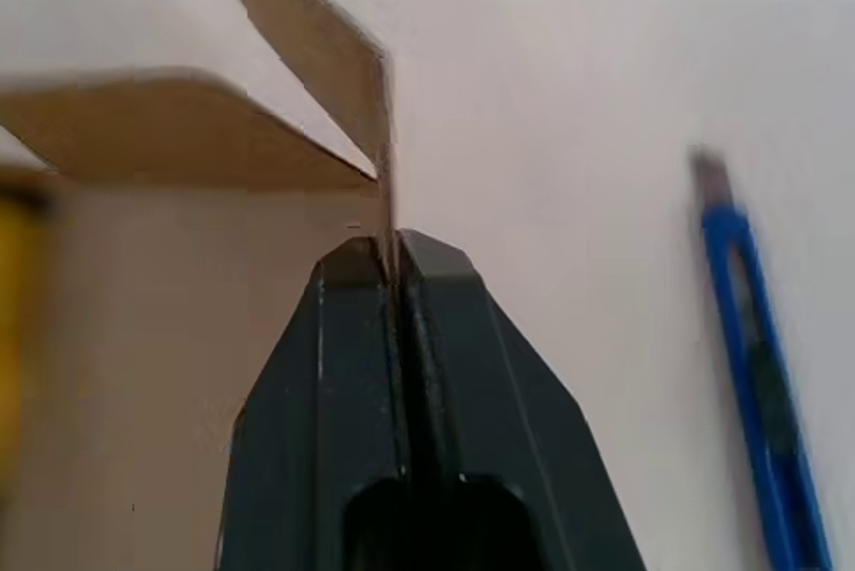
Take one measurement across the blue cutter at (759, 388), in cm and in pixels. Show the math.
True size: about 1.4 cm
Opposite edges: (735, 394), (789, 381)
Size in pixels = sqrt((789 - 735)^2 + (394 - 381)^2) = 56 px
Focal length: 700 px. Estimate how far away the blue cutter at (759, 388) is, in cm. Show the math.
Distance = focal length * true size / size in pixels = 700 * 1.4 / 56 = 17.5 cm
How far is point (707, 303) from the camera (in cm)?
19.4
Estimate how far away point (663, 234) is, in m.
0.200
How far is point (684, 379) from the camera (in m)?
0.189
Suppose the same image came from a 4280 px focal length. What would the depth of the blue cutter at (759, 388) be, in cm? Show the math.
Distance = focal length * true size / size in pixels = 4280 * 1.4 / 56 = 107.0 cm
